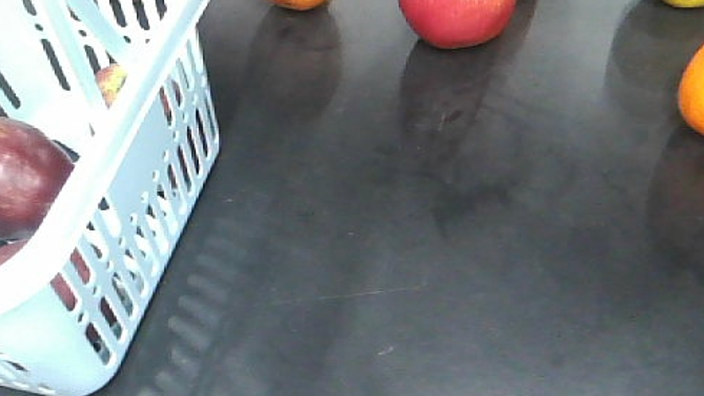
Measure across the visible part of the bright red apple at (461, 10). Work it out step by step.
Physical size ~ 8.2 cm
Opposite edges: (402, 10), (513, 10)
Size in the image = 513 - 402 = 111 px
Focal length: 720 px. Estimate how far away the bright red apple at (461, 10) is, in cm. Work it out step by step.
Distance from the camera = focal length * physical size / size in the image = 720 * 8.2 / 111 = 53.2 cm
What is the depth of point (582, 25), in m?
0.588
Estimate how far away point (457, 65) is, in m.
0.565
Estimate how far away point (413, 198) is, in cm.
49.3
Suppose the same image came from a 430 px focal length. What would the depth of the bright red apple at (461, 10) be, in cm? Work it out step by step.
Distance from the camera = focal length * physical size / size in the image = 430 * 8.2 / 111 = 31.8 cm
